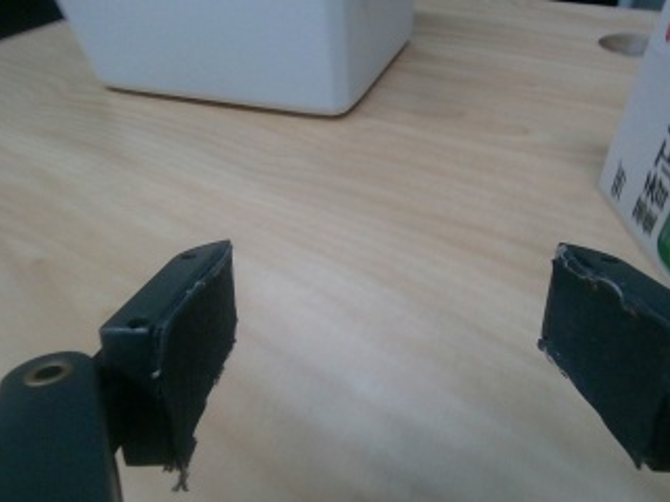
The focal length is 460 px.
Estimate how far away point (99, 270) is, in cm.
21.2
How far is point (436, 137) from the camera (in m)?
0.28
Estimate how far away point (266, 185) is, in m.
0.25
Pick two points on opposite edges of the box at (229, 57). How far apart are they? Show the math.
True size ≈ 22.5 cm
Edges: (88, 57), (392, 57)
Size in the image = 392 - 88 = 304 px
